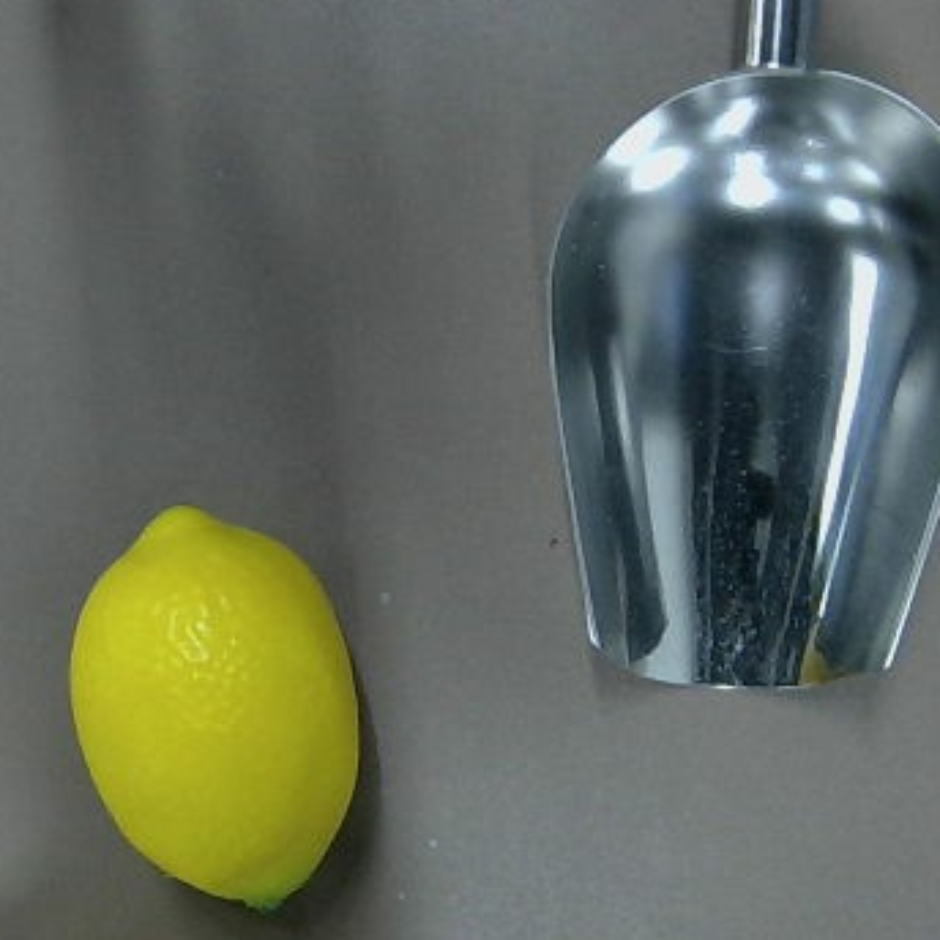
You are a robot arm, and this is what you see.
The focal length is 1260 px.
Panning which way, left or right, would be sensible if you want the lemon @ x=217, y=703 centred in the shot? Left
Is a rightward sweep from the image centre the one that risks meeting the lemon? No
